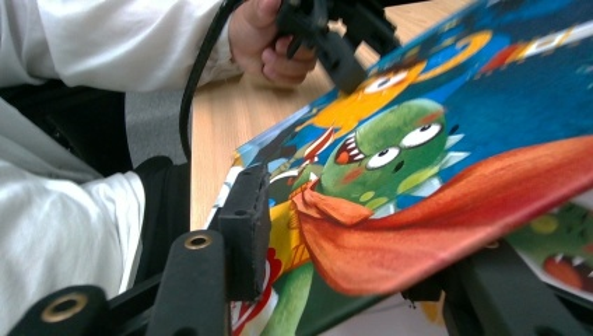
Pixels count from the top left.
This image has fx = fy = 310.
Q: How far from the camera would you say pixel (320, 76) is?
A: Approximately 0.359 m
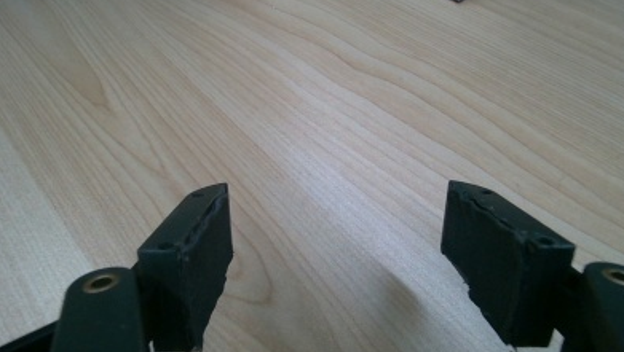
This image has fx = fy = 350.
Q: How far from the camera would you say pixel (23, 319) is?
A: Approximately 0.107 m
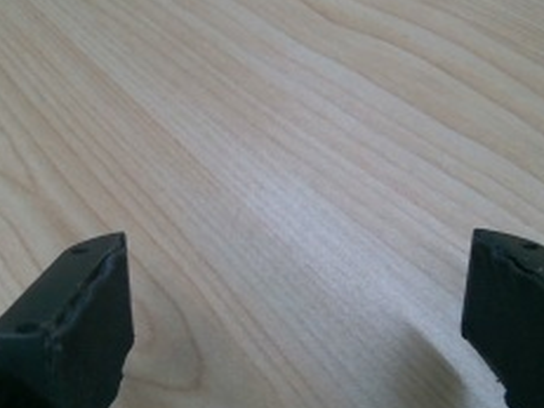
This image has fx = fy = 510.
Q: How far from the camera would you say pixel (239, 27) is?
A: Approximately 0.168 m
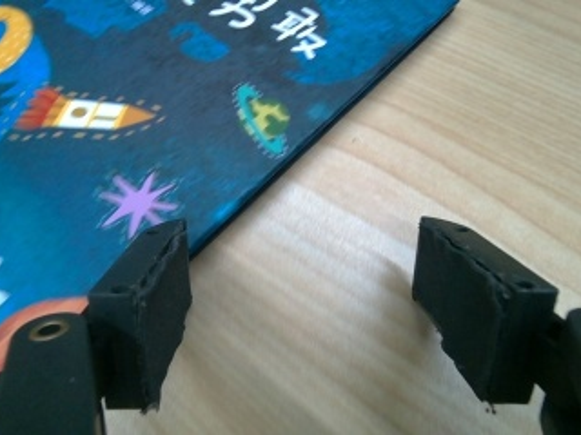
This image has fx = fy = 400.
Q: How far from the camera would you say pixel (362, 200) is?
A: Approximately 0.122 m
